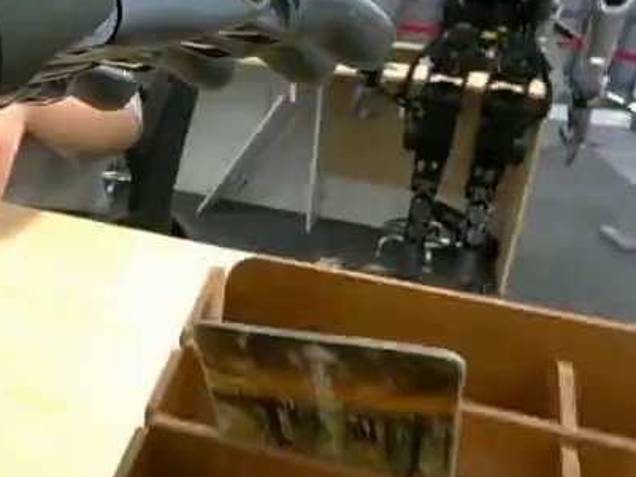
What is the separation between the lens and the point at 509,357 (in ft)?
0.602

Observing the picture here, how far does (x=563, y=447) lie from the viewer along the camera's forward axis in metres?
0.159

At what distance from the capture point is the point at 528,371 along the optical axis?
0.183 m

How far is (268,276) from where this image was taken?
0.623 ft

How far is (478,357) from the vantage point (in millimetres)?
185

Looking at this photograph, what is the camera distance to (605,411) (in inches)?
7.21

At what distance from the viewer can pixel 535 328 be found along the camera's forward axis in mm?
181

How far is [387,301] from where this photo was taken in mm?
186
